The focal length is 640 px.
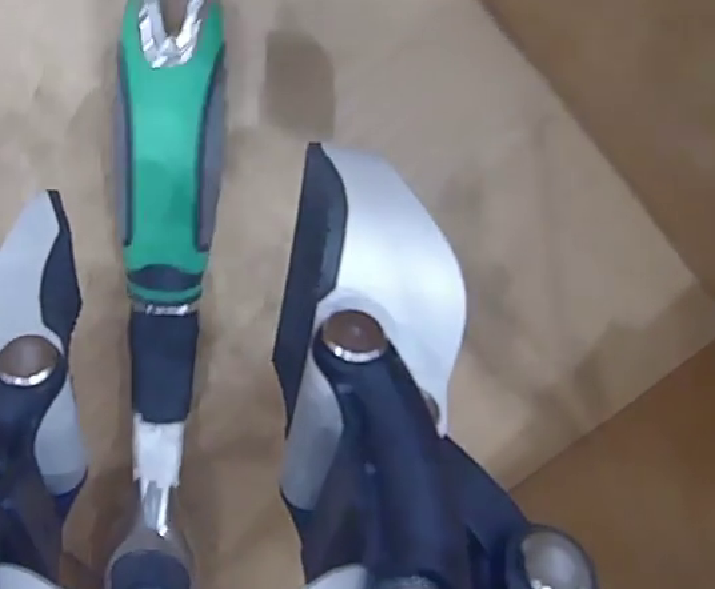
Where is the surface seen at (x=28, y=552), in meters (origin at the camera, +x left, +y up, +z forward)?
(0.038, -0.030, 0.074)

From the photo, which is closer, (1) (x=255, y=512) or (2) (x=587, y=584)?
(2) (x=587, y=584)

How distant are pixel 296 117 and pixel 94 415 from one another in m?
0.115

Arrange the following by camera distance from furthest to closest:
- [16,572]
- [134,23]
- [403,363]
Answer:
[134,23]
[403,363]
[16,572]

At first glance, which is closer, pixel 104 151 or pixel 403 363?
pixel 403 363

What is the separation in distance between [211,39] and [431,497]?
110mm

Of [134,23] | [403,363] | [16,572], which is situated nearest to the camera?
[16,572]

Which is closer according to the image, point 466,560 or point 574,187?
point 466,560

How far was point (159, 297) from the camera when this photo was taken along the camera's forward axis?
16.8cm

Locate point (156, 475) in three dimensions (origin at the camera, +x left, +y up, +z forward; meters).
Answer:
(0.059, -0.054, 0.192)

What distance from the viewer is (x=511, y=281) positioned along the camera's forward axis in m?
0.211

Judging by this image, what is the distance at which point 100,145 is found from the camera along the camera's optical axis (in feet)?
0.561

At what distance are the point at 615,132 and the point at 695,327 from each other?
0.266ft

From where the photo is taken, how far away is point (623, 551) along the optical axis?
0.684ft

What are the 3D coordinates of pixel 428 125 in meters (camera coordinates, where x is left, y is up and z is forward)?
(-0.019, 0.045, 0.186)

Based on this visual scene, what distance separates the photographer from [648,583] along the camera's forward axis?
19.9cm

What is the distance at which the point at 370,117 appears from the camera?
18.2 centimetres

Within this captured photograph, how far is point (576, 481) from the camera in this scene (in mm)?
230

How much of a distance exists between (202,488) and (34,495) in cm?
15.1

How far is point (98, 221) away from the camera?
0.180 meters

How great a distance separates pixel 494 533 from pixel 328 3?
0.133 meters

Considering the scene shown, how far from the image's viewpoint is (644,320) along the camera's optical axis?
0.224m

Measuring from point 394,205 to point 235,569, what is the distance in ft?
0.600
